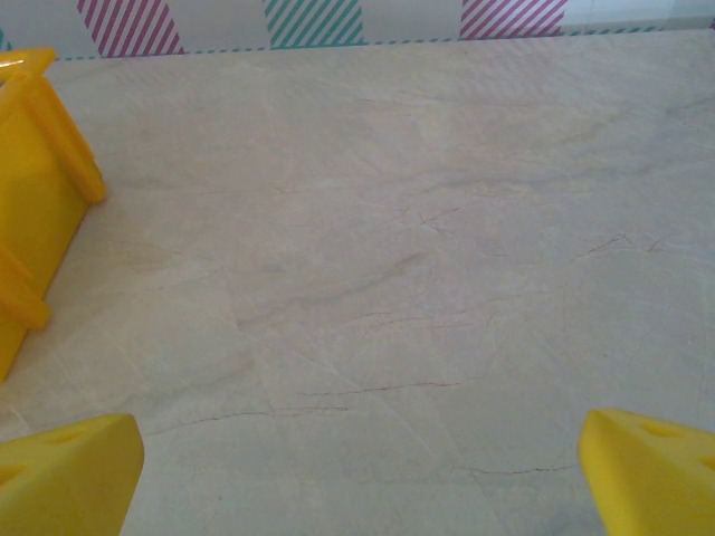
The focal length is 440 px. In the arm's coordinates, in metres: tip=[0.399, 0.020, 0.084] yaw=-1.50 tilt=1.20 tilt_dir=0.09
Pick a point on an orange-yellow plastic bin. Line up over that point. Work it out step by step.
Orange-yellow plastic bin: pixel (50, 178)
Where the gripper would land: (372, 518)
Error right in the picture ≈ -0.162 m
Error up in the picture ≈ 0.152 m
Picture right, in the arm's axes = (cos(yaw), sin(yaw)) = (cos(-1.50), sin(-1.50)) = (0.071, -0.997)
Picture up, in the arm's axes = (-sin(yaw), cos(yaw)) = (0.997, 0.071)
Move = error right · picture right + error up · picture up = -0.162 · (0.071, -0.997) + 0.152 · (0.997, 0.071) = (0.140, 0.172) m
New position = tip + move = (0.399, 0.020) + (0.140, 0.172) = (0.539, 0.192) m
Length of the move = √(0.140² + 0.172²) = 0.222 m
Already lined up (within 0.02 m)? 0.222 ≥ 0.02, so no
